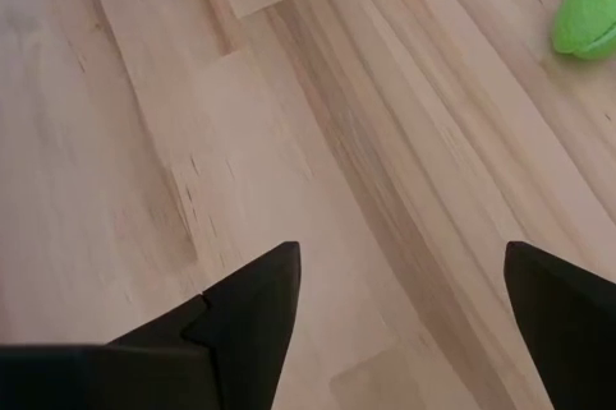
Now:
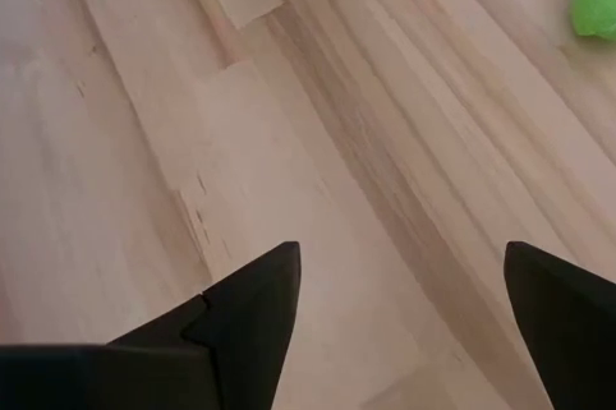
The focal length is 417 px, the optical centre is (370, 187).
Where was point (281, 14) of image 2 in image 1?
[282, 9]
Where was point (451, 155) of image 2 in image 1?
[432, 153]
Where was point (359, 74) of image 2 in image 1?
[352, 72]
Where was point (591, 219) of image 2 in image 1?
[556, 221]
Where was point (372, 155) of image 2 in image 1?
[358, 148]
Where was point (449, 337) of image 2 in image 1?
[417, 322]
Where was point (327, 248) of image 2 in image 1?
[309, 232]
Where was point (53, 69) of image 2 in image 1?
[54, 42]
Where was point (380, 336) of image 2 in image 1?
[353, 317]
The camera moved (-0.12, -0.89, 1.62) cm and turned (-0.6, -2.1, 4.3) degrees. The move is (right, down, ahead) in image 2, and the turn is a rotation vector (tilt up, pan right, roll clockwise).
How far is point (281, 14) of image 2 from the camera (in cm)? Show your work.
Same point in image 1: (282, 9)
Lens distortion: small
Without the rotation = (282, 9) rotated by (0.6, 2.1, -4.3) degrees = (284, 12)
Parallax in x = 284 - 281 = 3 px, too small to triangulate
Depth ≈ 31.1 cm
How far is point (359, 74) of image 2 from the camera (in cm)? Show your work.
Same point in image 1: (352, 72)
Lens distortion: small
Without the rotation = (352, 72) rotated by (0.6, 2.1, -4.3) degrees = (359, 69)
Parallax in y = 69 - 74 = -5 px, too small to triangulate
Depth ≈ 29.1 cm
